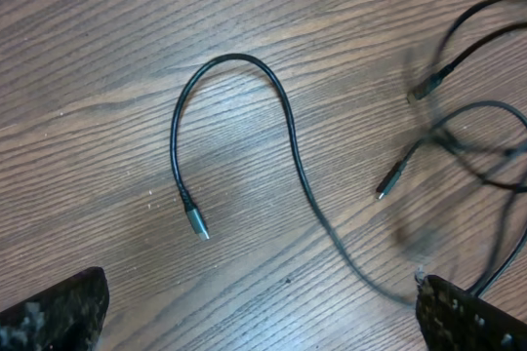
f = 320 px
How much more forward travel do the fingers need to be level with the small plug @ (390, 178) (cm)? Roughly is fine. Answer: Approx. 18 centimetres.
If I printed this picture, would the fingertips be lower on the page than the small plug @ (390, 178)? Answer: Yes.
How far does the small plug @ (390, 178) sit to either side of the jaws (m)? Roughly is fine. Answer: Right 0.11 metres.
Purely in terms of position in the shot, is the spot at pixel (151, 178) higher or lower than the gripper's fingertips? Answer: Higher.
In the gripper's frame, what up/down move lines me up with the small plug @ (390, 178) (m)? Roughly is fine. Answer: Down 0.05 metres.
